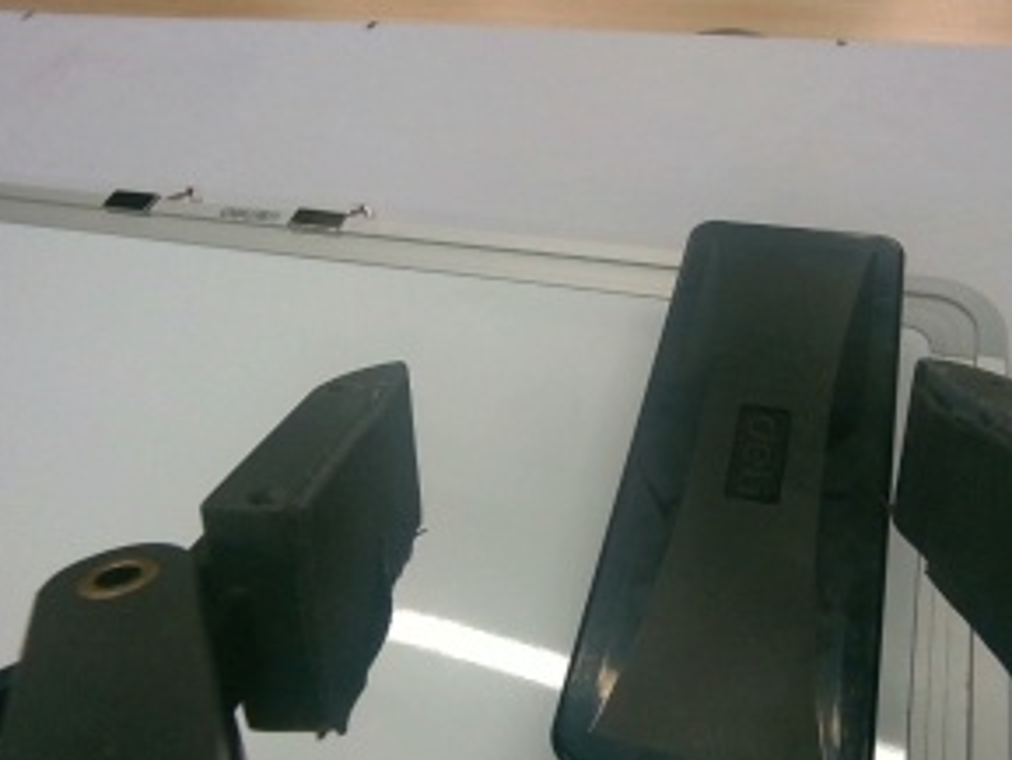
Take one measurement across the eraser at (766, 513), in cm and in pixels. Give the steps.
Physical span ≈ 4.9 cm
Edge pixels: (622, 478), (884, 543)
Span in the image = √((884 − 622)² + (543 − 478)²) = 270 px
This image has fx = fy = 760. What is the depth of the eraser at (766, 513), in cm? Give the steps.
Depth = focal length × physical span ÷ span in the image = 760 × 4.9 ÷ 270 = 13.8 cm
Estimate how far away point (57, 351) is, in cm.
22.7
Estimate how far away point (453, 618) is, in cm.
16.8
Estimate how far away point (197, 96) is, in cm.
31.7
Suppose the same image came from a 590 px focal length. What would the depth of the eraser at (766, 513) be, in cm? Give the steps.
Depth = focal length × physical span ÷ span in the image = 590 × 4.9 ÷ 270 = 10.7 cm
